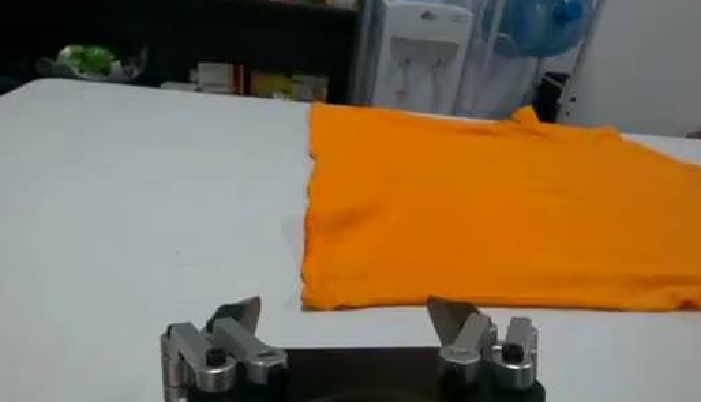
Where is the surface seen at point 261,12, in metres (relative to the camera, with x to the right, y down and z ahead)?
(-0.352, -0.736, 1.745)

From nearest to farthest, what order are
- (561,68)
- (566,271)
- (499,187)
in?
(566,271), (499,187), (561,68)

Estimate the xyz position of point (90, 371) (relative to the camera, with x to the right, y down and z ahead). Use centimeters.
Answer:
(-14.8, 9.7, 24.6)

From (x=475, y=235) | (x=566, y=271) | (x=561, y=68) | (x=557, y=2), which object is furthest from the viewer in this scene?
(x=561, y=68)

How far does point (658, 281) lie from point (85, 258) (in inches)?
18.01

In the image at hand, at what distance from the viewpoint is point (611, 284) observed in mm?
378

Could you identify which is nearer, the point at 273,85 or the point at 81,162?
the point at 81,162

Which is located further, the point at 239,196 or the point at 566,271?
the point at 239,196

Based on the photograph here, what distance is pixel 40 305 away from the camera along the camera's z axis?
0.925 ft

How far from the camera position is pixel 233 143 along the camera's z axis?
0.54 meters

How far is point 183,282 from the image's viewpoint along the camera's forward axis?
320 millimetres

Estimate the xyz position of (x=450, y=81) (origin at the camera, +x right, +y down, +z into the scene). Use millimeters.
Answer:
(347, -418, 1592)

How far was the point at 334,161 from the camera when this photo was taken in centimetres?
52.4

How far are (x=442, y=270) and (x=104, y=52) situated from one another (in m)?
1.66

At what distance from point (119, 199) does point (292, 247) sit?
0.17 metres

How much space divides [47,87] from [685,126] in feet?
8.16

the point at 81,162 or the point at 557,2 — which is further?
the point at 557,2

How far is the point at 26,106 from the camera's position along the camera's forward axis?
1.850 ft

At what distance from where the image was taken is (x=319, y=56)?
72.38 inches

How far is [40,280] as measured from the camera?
0.989 ft

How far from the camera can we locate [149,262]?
1.096 feet

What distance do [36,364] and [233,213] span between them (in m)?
0.20

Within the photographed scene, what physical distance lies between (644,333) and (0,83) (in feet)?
6.61
